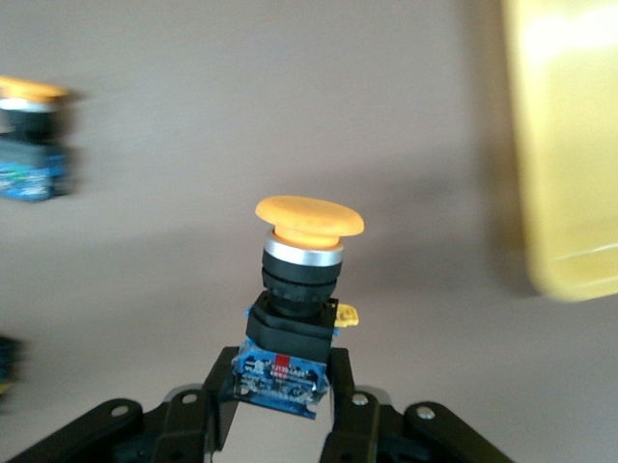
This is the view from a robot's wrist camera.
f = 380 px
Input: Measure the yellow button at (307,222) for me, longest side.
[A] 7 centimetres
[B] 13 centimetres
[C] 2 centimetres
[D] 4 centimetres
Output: D
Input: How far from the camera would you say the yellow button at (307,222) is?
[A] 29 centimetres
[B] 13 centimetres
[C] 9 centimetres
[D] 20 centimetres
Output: B
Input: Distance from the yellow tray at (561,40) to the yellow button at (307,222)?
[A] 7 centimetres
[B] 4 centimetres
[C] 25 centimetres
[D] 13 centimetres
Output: C
